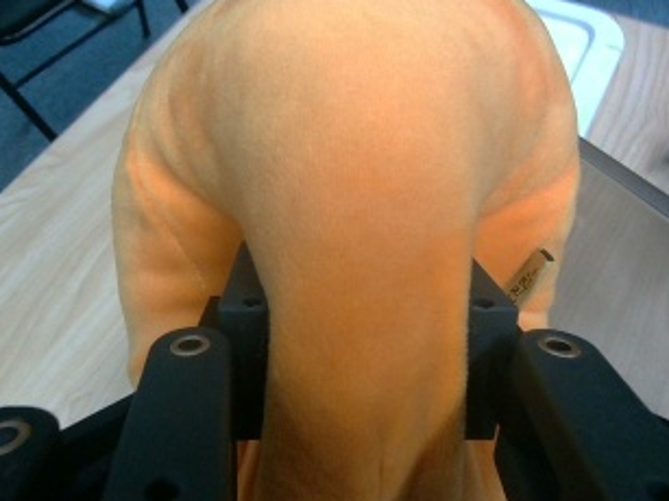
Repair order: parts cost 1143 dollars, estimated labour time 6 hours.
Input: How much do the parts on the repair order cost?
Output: 1143 dollars
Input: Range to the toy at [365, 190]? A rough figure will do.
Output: Somewhere near 3 inches.
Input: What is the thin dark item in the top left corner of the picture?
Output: It looks like part of a chair with dark legs.
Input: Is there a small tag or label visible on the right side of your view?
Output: Yes, a small tan tag with dark markings is visible there.
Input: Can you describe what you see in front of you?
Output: A soft, fuzzy orange item, which looks like a plush toy, fills the middle of my view between my black gripper fingers. It is over a light wood-grain table, with a blue-grey floor and part of a chair at the upper left.
